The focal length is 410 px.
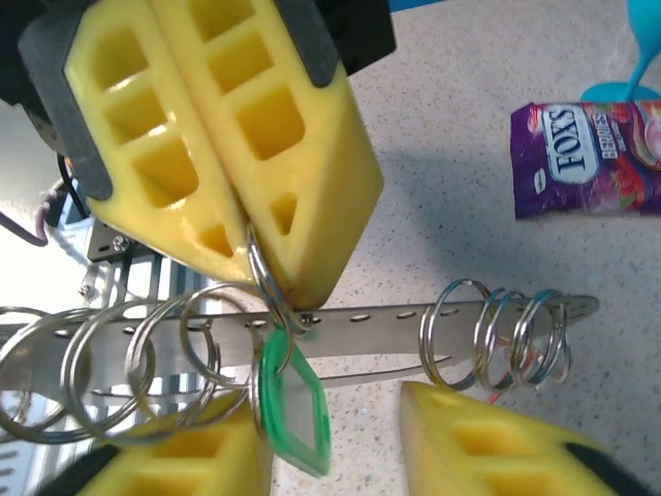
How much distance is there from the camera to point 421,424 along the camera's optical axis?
77mm

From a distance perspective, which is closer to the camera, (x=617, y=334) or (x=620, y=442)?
(x=620, y=442)

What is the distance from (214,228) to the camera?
6.8 centimetres

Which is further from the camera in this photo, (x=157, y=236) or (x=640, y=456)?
(x=640, y=456)

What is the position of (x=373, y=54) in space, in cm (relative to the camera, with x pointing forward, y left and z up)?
(12.4, -1.3, 6.1)

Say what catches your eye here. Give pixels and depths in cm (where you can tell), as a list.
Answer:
- snack packet (589, 155): 32.5 cm
- tabletop (465, 186): 36.3 cm
- keyring (427, 336)
- green tag (294, 403)
- thin bright steel ring (260, 271)
- wire rings (496, 331)

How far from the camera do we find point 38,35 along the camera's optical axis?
76 mm

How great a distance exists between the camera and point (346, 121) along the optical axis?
0.218ft

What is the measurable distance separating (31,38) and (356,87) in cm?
43.5

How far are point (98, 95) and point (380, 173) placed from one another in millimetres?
54

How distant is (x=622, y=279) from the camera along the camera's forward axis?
0.292 meters

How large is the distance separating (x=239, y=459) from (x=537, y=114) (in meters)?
0.402

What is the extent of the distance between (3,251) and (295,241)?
1.518 feet

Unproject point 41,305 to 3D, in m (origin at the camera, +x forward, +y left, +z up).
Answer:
(0.353, 0.256, -0.047)

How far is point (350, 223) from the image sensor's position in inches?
2.96

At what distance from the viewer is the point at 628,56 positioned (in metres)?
0.436

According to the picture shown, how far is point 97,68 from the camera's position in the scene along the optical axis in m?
0.073

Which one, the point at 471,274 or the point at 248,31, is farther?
the point at 471,274
